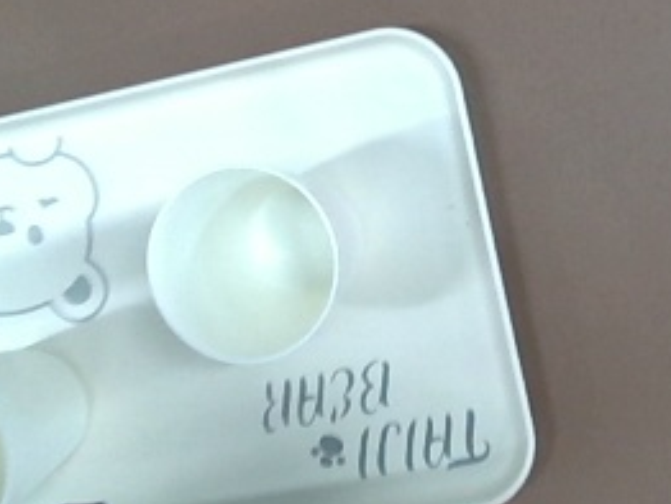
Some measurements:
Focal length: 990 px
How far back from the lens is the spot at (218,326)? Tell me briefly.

That's 416 mm.

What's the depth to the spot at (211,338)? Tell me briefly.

Maybe 403 mm.

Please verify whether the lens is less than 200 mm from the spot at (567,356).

no

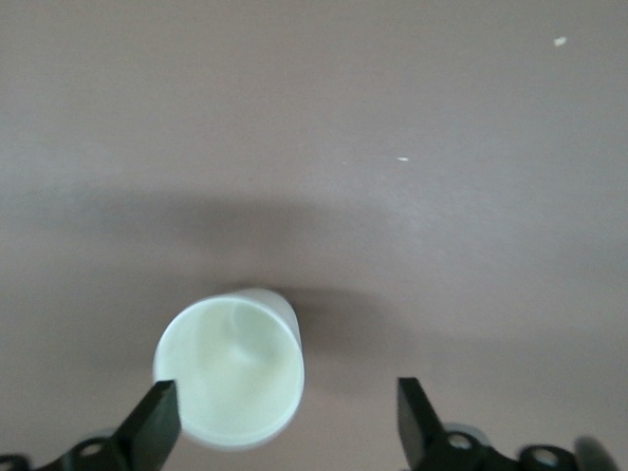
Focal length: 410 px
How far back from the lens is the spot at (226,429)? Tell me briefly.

That's 210 mm.

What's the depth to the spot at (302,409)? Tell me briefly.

Maybe 288 mm.

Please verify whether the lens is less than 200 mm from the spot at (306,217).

no

